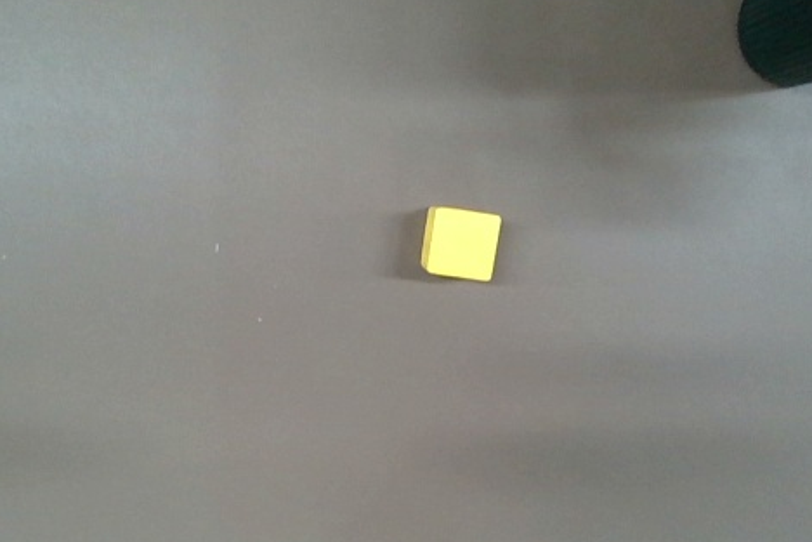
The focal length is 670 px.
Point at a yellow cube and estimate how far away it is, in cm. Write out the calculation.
Pixel: (460, 238)
Opposite edges: (423, 238), (495, 248)
Apparent size = √((495 - 423)² + (248 - 238)²) = 73 px
Real size ≈ 5.5 cm
Depth = focal length × real size / apparent size = 670 × 5.5 / 73 = 50.5 cm
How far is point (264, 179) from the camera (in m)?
0.538
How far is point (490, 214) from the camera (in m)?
0.501
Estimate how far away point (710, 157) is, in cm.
54.2
